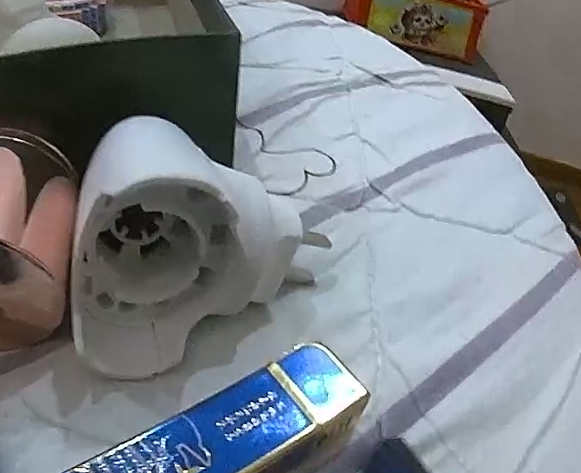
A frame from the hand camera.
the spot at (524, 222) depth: 7.1 inches
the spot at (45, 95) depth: 4.8 inches
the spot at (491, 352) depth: 5.2 inches
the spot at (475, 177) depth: 7.7 inches
